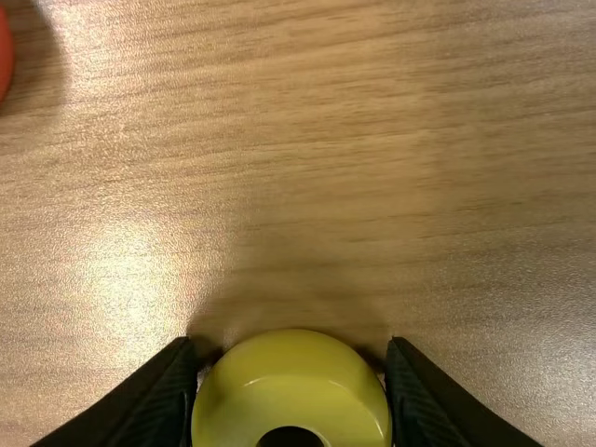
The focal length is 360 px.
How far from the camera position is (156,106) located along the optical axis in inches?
3.37

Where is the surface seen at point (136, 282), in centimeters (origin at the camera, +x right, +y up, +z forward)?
(-4.0, -1.5, 9.3)

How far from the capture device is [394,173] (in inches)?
3.46

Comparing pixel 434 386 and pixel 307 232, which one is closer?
pixel 434 386

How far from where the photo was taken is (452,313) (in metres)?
0.09

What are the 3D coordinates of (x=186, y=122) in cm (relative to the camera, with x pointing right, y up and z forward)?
(-2.5, 2.5, 8.6)

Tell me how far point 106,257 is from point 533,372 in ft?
0.39

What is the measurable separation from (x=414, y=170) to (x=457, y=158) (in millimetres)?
11

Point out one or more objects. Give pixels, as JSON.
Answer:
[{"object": "yellow ring", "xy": [290, 372]}]

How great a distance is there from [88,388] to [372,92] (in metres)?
0.11

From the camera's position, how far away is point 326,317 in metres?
0.10

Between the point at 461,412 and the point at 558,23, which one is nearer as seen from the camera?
the point at 461,412

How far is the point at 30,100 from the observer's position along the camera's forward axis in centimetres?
8.6

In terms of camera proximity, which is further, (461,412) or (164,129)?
(164,129)

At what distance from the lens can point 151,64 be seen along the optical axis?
84 millimetres

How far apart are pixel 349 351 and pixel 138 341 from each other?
56 mm

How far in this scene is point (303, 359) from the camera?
7.9 centimetres

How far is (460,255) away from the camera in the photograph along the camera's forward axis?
9.1 centimetres
